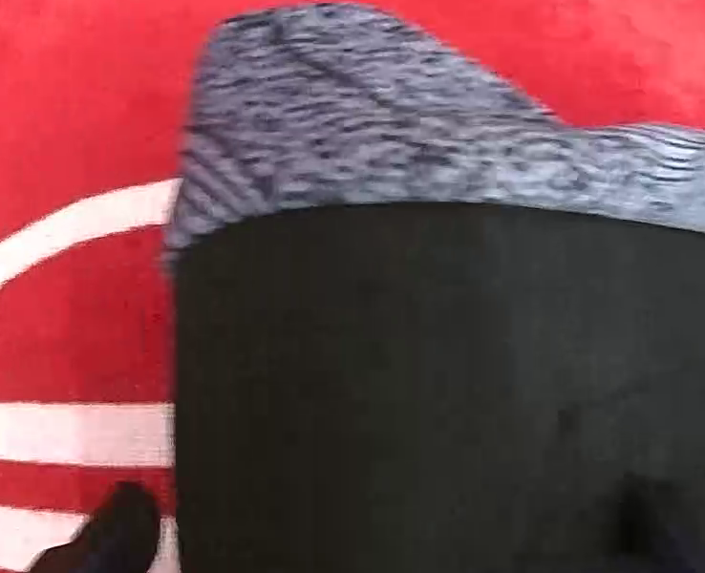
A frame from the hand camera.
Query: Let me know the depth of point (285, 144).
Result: 7.5 cm
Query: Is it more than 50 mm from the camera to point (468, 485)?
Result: yes
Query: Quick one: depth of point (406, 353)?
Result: 7.5 cm
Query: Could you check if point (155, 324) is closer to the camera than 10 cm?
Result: no
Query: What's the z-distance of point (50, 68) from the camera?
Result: 16.8 cm
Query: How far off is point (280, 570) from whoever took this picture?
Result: 6.9 cm
